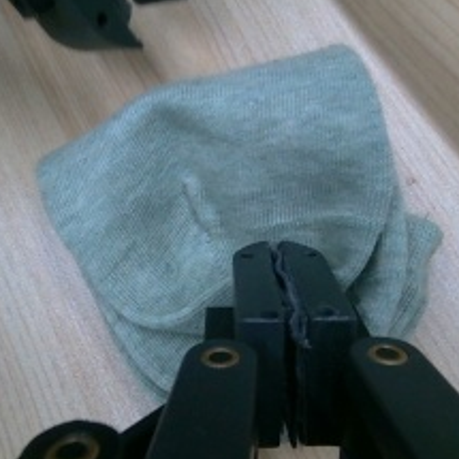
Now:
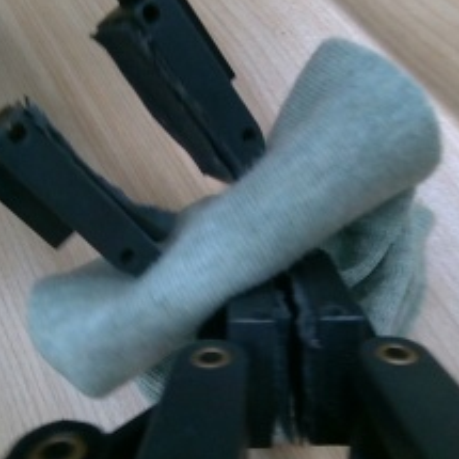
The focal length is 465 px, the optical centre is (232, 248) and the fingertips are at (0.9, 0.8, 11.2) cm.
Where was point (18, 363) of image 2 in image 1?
out of view
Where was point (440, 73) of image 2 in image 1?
[395, 41]
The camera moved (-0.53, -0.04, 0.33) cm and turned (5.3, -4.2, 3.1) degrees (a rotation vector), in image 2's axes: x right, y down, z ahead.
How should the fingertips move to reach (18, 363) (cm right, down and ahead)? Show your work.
Match in image 1: out of view, so can't triangulate
Depth by eye ~ 12.7 cm
Right of the camera = (x - centre x) * depth / focal length = (18 - 232) * 12.7 / 465 = -5.8 cm
Down from the camera = (y - centre y) * depth / focal length = (363 - 248) * 12.7 / 465 = 3.1 cm
From the fingertips = (right, down, depth) - fingertips = (-5.8, 3.1, 12.7) - (0.9, 0.8, 11.2) = (-6.7, 2.3, 1.5) cm
Between the fingers? no
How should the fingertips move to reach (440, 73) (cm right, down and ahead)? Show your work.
Match in image 1: (395, 41)
Lens distortion: small
Corrected for the turn = (395, 41) rotated by (-5.3, 4.2, -3.1) degrees = (417, 77)
Disparity in x = 417 - 440 = -23 px
Pixels from centre = 417 - 232 = 185 px
Depth = (focal length * move right - pixels from centre * move ahead) / disparity = (465 * (-0.53) - 185 * 0.33) / (-23) = (-246.45 - 61.05) / (-23) = -307.5 / (-23) = 13.4 cm
Right of the camera = (x - centre x) * depth / focal length = (440 - 232) * 13.4 / 465 = 6.0 cm
Down from the camera = (y - centre y) * depth / focal length = (73 - 248) * 13.4 / 465 = -5.0 cm
From the fingertips = (right, down, depth) - fingertips = (6.0, -5.0, 13.4) - (0.9, 0.8, 11.2) = (5.1, -5.8, 2.2) cm
Between the fingers? no
